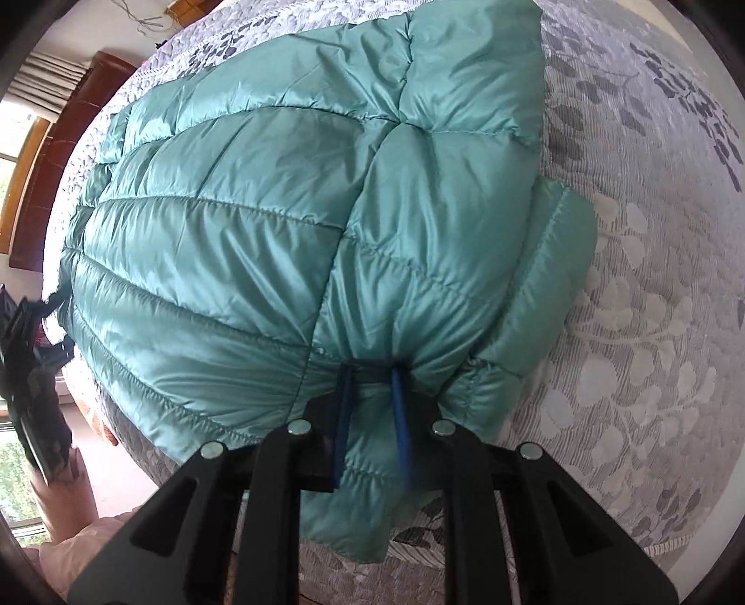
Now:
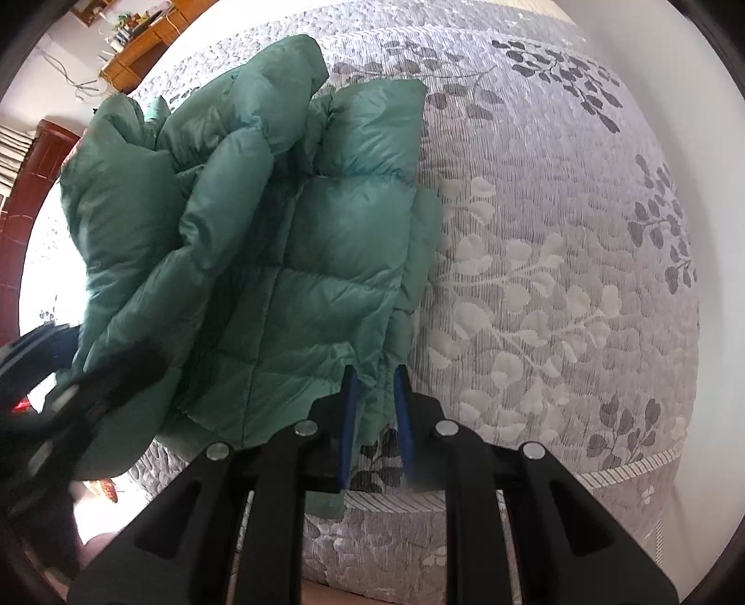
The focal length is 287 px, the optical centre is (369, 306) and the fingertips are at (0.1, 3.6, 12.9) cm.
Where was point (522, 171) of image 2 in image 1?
[670, 211]
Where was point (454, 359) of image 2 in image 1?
[564, 428]
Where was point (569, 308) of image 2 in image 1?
[678, 386]
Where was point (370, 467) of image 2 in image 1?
[426, 525]
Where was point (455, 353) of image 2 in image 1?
[567, 422]
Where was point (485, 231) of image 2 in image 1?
[632, 277]
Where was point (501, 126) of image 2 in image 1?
[652, 148]
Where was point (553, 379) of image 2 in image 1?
[640, 461]
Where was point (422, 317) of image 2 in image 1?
[546, 371]
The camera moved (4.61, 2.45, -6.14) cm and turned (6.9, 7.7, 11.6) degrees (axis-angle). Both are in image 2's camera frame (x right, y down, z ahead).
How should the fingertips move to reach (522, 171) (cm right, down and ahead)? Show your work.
Same point in image 1: (670, 211)
Lens distortion: too large to triangulate
Depth ≈ 19.7 cm
Right of the camera ≈ 12.9 cm
Down from the camera ≈ -11.4 cm
Offset = (right, down, depth) - fingertips = (12.9, -11.4, 19.7) - (0.1, 3.6, 12.9) = (12.8, -15.0, 6.8) cm
Between the fingers? no
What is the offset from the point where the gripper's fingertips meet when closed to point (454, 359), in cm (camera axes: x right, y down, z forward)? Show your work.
Same point in image 1: (564, 428)
Lens distortion: too large to triangulate
Depth ≈ 18.8 cm
Right of the camera ≈ 5.8 cm
Down from the camera ≈ 3.6 cm
Offset = (right, down, depth) - fingertips = (5.8, 3.6, 18.8) - (0.1, 3.6, 12.9) = (5.7, 0.0, 5.9) cm
Between the fingers? no
